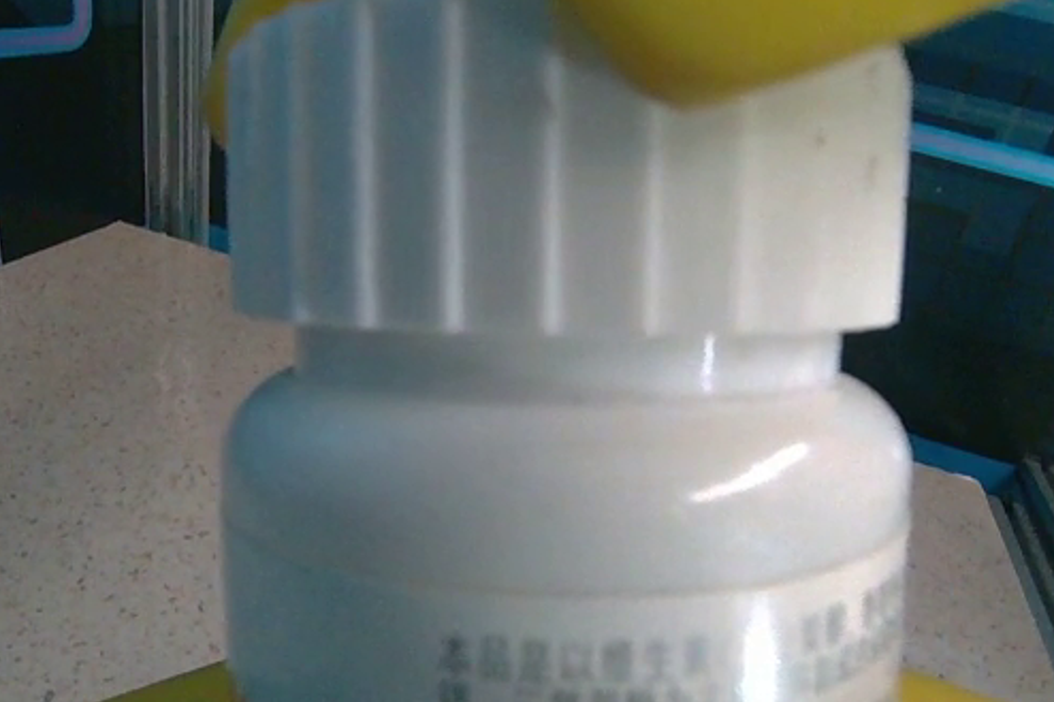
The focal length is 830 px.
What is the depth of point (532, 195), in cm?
4.8
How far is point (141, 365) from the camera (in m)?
0.505
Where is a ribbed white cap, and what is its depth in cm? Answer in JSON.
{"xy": [446, 169], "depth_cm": 4.8}
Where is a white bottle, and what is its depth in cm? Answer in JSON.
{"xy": [566, 506], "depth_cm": 4.7}
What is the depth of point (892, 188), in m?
0.058
